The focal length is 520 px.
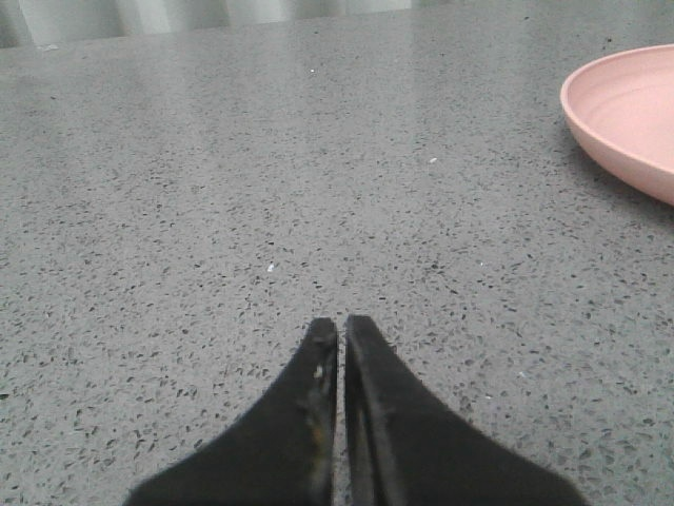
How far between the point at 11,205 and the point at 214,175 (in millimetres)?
113

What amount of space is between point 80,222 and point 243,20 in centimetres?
45.6

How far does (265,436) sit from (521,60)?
421mm

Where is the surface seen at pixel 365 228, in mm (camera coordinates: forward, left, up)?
(241, -13, 2)

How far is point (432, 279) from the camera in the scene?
0.206 meters

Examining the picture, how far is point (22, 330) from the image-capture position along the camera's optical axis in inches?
8.01

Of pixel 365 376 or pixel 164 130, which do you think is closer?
pixel 365 376

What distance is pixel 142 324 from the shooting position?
200 millimetres

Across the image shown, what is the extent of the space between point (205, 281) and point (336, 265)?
5.5 cm

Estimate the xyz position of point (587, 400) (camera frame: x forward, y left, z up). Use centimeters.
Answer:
(15.5, -7.4, -5.0)

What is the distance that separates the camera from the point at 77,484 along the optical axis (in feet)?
0.484

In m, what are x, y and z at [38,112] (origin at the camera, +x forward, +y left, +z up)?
(0.424, 0.242, 0.097)

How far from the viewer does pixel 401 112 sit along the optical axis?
1.163 ft

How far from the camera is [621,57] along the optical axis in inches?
12.40

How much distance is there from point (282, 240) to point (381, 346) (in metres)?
0.146

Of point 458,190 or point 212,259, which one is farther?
point 458,190

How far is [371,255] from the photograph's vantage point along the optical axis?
0.223m

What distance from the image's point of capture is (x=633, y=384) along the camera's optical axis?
15.8cm

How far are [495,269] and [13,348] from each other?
18.7 centimetres

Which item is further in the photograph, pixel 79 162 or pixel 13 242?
pixel 79 162

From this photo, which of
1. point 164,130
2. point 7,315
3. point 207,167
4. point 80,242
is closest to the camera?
point 7,315

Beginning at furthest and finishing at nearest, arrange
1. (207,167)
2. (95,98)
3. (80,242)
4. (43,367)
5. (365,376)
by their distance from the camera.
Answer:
1. (95,98)
2. (207,167)
3. (80,242)
4. (43,367)
5. (365,376)

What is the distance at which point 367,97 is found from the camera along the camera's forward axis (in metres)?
0.384
